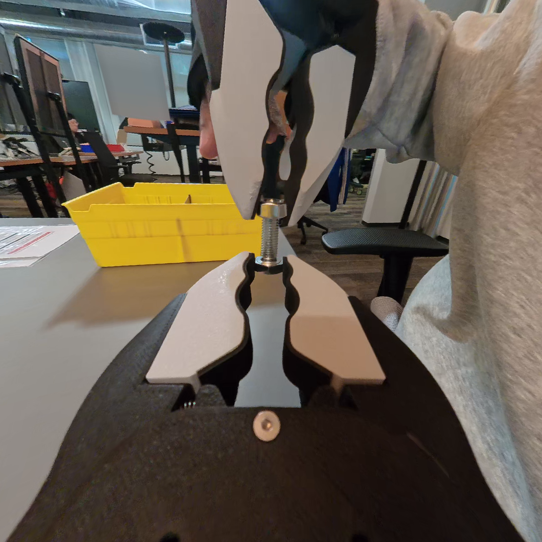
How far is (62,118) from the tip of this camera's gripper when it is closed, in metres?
1.487

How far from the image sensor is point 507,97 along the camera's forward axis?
17.2 centimetres

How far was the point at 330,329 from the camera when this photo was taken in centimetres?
7.8

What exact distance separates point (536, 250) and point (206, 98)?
232 mm

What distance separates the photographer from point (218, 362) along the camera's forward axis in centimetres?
6.7

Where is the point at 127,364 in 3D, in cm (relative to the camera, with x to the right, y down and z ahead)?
(-4.2, 2.8, 6.7)

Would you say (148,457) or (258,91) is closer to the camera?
(148,457)

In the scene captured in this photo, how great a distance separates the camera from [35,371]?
0.663 ft

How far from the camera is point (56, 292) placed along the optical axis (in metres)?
0.305

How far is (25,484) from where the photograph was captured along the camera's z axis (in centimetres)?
13.6

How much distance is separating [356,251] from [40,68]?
148.3 cm

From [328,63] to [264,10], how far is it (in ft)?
0.118

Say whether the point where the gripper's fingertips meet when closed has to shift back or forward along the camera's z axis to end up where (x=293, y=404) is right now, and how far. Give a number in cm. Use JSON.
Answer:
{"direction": "forward", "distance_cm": 4.1}

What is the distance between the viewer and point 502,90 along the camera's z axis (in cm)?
18.2

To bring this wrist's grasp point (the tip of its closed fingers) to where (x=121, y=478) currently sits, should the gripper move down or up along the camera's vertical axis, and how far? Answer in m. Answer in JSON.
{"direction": "down", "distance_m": 0.048}

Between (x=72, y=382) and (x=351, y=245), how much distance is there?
1.312 ft

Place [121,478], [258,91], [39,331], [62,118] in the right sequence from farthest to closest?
[62,118] > [39,331] > [258,91] > [121,478]

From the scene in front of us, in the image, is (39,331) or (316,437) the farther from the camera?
(39,331)

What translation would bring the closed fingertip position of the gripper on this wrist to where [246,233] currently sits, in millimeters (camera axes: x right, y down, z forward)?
(-39, -54, 237)

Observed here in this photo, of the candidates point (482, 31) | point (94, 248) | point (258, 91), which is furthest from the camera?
point (94, 248)

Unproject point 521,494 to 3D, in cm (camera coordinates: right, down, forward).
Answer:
(15.2, 13.5, 13.8)

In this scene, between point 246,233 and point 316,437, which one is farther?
point 246,233

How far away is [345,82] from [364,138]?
186mm

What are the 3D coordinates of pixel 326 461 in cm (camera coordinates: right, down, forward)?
(1.1, 3.7, 4.5)

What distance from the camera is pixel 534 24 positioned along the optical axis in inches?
6.70

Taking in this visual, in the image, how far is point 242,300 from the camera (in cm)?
9.9

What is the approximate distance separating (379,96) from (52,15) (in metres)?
7.552
